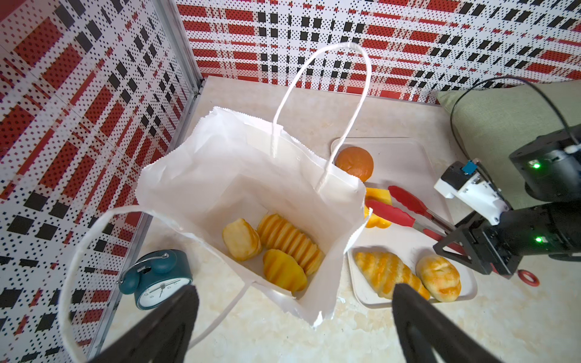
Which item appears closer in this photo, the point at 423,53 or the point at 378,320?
the point at 378,320

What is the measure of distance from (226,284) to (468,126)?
67.8 cm

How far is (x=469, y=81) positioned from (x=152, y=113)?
90.7cm

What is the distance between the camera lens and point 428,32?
518 mm

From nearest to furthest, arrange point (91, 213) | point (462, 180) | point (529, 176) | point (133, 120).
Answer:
point (529, 176) < point (462, 180) < point (91, 213) < point (133, 120)

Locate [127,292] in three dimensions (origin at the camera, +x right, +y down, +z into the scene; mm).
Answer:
(-251, 160, 307)

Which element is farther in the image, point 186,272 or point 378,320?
point 378,320

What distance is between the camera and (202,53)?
1.932 feet

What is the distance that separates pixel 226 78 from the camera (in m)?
0.65

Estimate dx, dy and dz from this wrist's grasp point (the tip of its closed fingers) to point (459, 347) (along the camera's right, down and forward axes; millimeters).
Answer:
(49, -4, -35)

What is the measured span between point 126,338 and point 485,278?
62.1 cm

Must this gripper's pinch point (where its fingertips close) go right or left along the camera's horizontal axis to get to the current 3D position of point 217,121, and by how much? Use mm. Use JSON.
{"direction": "left", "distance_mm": 91}

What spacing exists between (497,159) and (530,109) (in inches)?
5.79

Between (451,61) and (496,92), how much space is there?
0.14 m

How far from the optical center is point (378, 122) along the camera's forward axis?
613 mm

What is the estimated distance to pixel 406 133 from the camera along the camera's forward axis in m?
0.60

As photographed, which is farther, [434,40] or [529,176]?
[434,40]

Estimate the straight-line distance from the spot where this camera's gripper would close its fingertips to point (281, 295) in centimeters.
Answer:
9.0

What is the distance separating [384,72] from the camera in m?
0.62

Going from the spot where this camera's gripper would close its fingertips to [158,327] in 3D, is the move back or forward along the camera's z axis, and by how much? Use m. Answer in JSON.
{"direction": "back", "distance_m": 0.026}

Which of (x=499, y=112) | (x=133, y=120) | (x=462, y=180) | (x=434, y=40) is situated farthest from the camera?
(x=434, y=40)

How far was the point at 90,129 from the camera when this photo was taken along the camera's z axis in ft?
1.12

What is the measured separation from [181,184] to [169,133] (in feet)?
1.29

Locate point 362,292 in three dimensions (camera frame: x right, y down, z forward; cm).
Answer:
(14.0, 21.3, 41.0)

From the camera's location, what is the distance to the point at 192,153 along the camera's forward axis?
0.789 ft

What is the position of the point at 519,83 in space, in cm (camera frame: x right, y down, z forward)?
(69.0, -27.5, 62.1)

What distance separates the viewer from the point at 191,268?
0.41m
